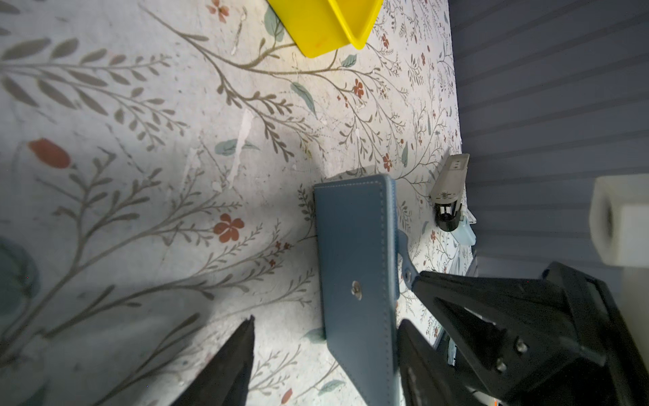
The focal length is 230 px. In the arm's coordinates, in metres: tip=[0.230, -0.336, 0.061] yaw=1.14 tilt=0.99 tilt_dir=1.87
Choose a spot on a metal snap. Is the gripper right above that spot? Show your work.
Metal snap: at (357, 291)
Going straight down, the gripper lands at: (263, 309)
Gap right in the image ≈ 0.026 m
Gap up in the image ≈ 0.011 m
Image right, in the arm's axes = (cos(yaw), sin(yaw)) = (cos(1.14), sin(1.14)) = (0.418, 0.909)
Image up, in the arm's axes = (-sin(yaw), cos(yaw)) = (-0.909, 0.418)
Move = gap right * image right + gap up * image up = 0.026 * (0.418, 0.909) + 0.011 * (-0.909, 0.418) = (0.001, 0.028) m
Goal = tip + move = (0.230, -0.336) + (0.001, 0.028) = (0.231, -0.308) m
Distance to move = sqrt(0.001^2 + 0.028^2) = 0.028 m
Lined up (within 0.02 m)? 0.028 >= 0.02, so no
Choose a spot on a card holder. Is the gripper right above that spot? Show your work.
Card holder: at (354, 246)
Going straight down, the gripper lands at: (263, 309)
Gap right in the image ≈ 0.023 m
Gap up in the image ≈ 0.032 m
Image right, in the arm's axes = (cos(yaw), sin(yaw)) = (cos(1.14), sin(1.14)) = (0.418, 0.909)
Image up, in the arm's axes = (-sin(yaw), cos(yaw)) = (-0.909, 0.418)
Move = gap right * image right + gap up * image up = 0.023 * (0.418, 0.909) + 0.032 * (-0.909, 0.418) = (-0.019, 0.034) m
Goal = tip + move = (0.230, -0.336) + (-0.019, 0.034) = (0.211, -0.302) m
Distance to move = sqrt((-0.019)^2 + 0.034^2) = 0.039 m
Lined up (within 0.02 m)? 0.039 >= 0.02, so no
